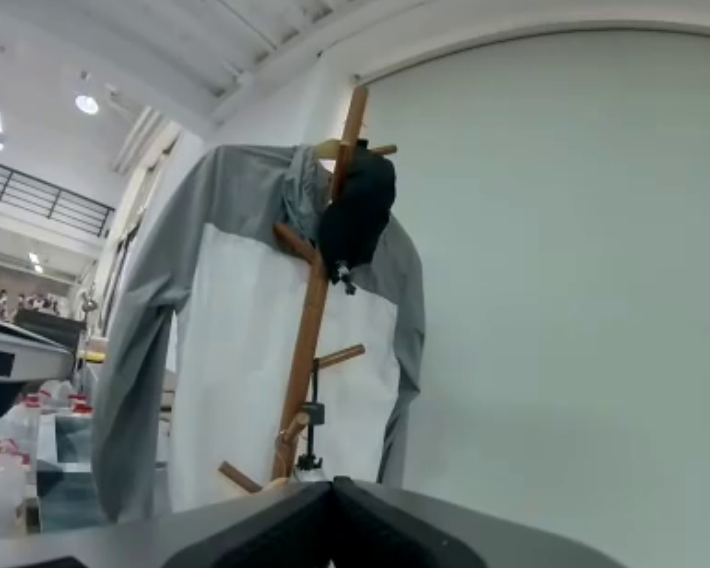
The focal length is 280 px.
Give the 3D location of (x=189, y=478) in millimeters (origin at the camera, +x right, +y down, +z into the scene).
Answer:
(-224, 255, 277)

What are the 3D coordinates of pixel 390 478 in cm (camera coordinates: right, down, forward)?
(7.7, 38.4, 47.0)

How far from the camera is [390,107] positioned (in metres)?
1.189

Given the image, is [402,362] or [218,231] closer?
[218,231]

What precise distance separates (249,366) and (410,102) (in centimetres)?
123.2

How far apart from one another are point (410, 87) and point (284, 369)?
132.2 centimetres

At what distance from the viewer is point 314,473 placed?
12.44 inches

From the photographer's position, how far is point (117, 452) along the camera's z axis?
238mm

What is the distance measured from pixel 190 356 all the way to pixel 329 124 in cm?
121.4

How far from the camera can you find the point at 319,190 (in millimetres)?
484

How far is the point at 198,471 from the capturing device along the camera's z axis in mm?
290

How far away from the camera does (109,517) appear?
0.219 metres

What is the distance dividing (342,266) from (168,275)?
0.780ft

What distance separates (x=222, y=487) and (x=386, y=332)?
15.42 inches

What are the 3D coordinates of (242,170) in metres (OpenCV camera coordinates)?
(-0.176, -0.188, 0.426)

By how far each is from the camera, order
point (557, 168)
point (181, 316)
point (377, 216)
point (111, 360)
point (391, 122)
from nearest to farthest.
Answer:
point (111, 360) < point (181, 316) < point (377, 216) < point (557, 168) < point (391, 122)

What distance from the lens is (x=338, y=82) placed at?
130.7 cm

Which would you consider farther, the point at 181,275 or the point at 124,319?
the point at 181,275

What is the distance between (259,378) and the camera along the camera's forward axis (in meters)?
0.419

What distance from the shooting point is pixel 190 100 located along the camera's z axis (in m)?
1.721

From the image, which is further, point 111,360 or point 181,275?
point 181,275

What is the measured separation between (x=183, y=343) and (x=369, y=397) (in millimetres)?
318

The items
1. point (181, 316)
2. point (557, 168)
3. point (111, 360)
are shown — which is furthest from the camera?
point (557, 168)
